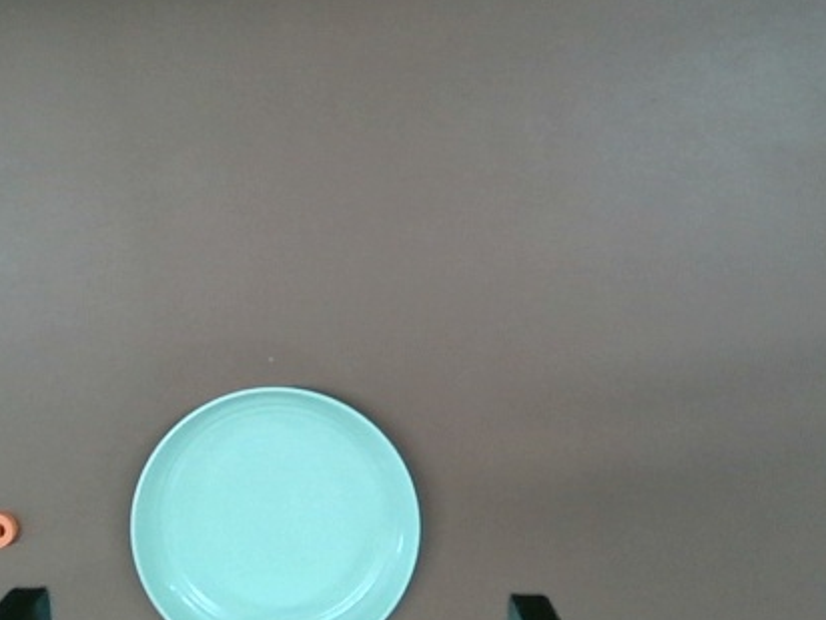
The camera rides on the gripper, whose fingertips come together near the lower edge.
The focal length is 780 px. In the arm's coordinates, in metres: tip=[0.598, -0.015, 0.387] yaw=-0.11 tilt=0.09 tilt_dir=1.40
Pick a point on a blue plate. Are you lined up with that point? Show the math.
Blue plate: pixel (277, 524)
Spot straight below the gripper: (314, 399)
Gap right in the picture ~ -0.029 m
Gap up in the picture ~ -0.093 m
Picture right, in the arm's axes = (cos(yaw), sin(yaw)) = (cos(-0.11), sin(-0.11)) = (0.994, -0.110)
Picture up, in the arm's axes = (-sin(yaw), cos(yaw)) = (0.110, 0.994)
Move = gap right * picture right + gap up * picture up = -0.029 * (0.994, -0.110) + (-0.093) * (0.110, 0.994) = (-0.039, -0.089) m
New position = tip + move = (0.598, -0.015) + (-0.039, -0.089) = (0.559, -0.104) m
Distance to move = sqrt((-0.039)**2 + (-0.089)**2) = 0.097 m
Lined up (within 0.02 m)? 0.097 >= 0.02, so no
